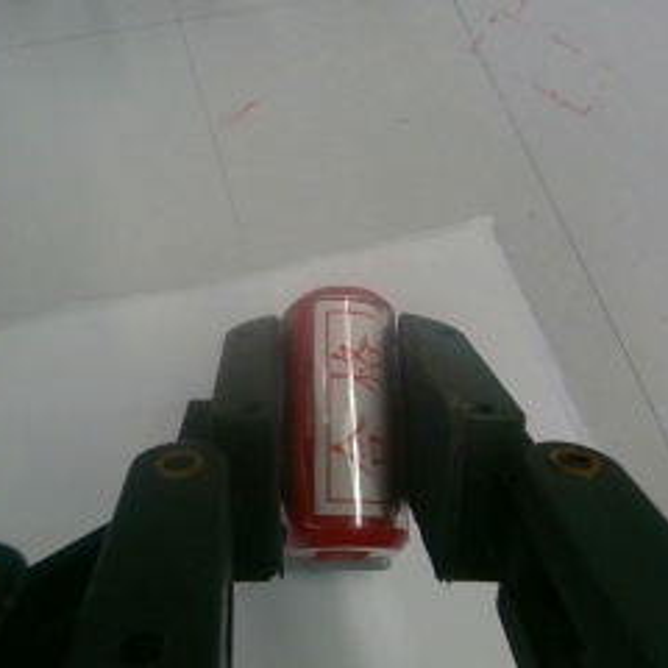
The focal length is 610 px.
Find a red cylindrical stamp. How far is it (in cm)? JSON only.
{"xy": [340, 485], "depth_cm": 8.3}
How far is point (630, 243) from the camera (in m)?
0.174
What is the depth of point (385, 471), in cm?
8.5
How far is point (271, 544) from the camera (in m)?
0.076
